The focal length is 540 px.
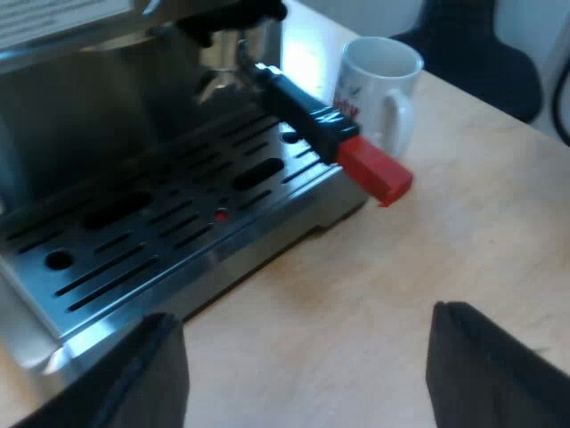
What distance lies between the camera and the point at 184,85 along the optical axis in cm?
43.9

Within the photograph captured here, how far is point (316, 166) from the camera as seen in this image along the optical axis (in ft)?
1.530

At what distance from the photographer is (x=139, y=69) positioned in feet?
1.305

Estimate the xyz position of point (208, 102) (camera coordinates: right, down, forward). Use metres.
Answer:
(-0.072, -0.109, 0.470)

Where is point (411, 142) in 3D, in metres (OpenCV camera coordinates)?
(0.134, -0.096, 0.607)

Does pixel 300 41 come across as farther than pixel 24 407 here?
Yes

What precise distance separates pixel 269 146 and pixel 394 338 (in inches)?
7.69

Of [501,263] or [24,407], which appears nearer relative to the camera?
[24,407]

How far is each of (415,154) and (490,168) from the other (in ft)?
0.268

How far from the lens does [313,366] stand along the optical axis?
396 millimetres

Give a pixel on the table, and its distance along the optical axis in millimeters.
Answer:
[445, 250], 495 millimeters

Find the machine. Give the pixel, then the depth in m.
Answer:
(160, 223), 0.400 m

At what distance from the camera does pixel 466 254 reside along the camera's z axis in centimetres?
49.3

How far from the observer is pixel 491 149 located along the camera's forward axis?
0.615 metres

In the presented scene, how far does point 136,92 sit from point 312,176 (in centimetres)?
15.3

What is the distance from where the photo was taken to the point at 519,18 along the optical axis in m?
1.197

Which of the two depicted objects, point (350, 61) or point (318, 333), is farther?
point (350, 61)

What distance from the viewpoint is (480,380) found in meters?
0.092

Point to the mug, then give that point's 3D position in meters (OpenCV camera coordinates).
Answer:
(378, 79), at (0.081, -0.139, 0.511)

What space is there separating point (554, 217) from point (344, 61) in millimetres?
260
